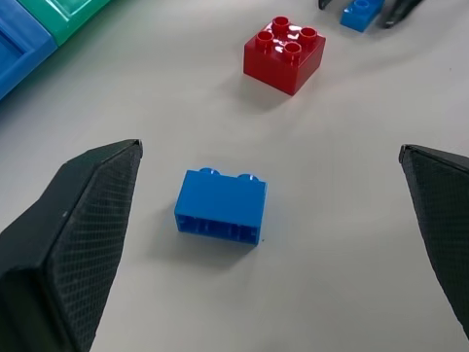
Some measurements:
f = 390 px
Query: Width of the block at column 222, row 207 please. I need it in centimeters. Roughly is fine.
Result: 3
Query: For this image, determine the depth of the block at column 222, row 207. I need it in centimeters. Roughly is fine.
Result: 14
